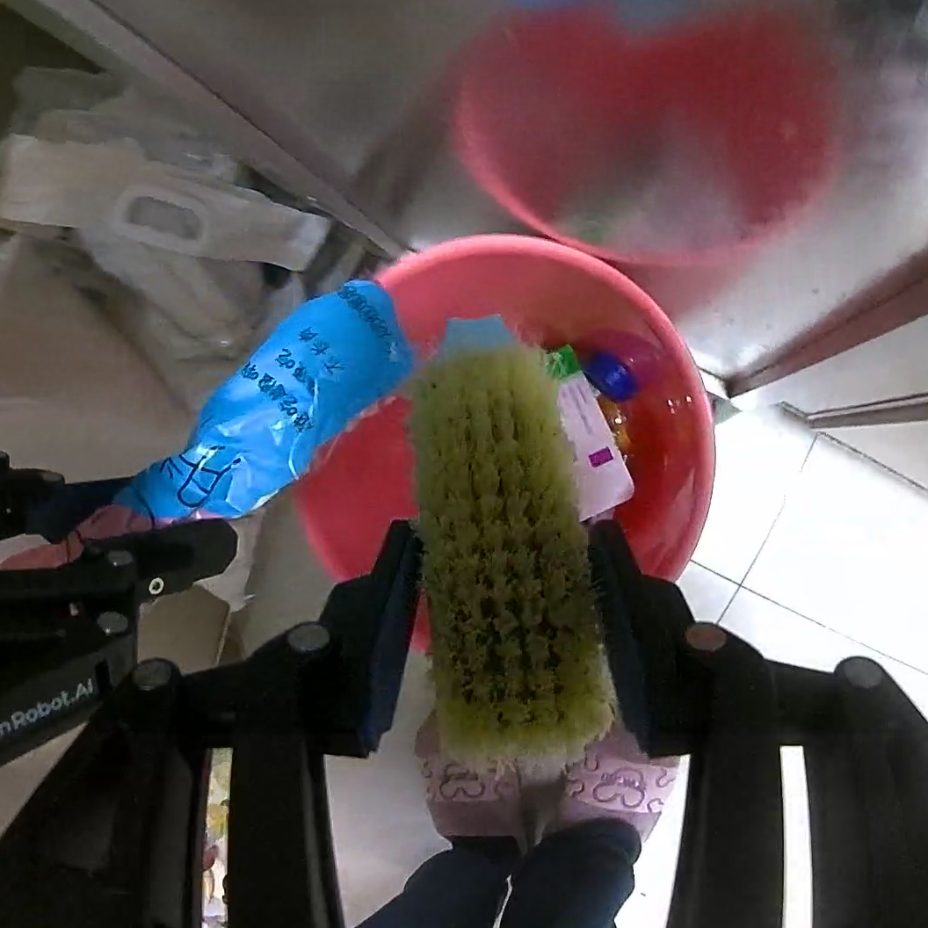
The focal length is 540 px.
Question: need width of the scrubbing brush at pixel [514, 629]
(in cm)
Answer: 3.4 centimetres

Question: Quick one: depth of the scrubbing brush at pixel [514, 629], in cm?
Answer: Estimated at 9.8 centimetres.

